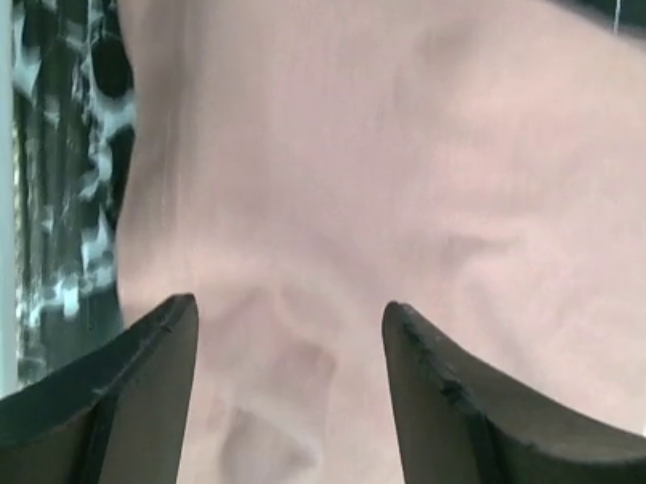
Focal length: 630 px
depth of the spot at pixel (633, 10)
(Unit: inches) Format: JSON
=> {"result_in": 10.0}
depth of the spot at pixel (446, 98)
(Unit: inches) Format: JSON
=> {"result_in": 9.4}
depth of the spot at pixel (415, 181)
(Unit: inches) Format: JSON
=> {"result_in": 9.7}
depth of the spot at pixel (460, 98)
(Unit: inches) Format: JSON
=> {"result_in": 9.5}
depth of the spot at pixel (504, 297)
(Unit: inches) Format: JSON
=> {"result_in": 11.0}
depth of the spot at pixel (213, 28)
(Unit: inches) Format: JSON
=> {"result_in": 8.2}
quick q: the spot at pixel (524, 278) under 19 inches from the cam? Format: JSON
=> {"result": true}
